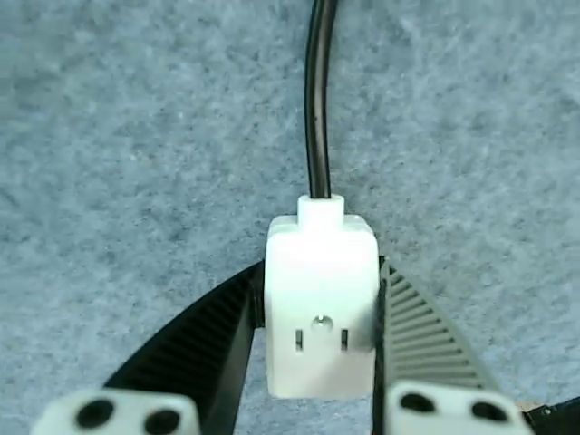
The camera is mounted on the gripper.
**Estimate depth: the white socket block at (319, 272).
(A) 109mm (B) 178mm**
(A) 109mm

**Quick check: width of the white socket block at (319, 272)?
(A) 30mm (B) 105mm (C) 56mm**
(A) 30mm

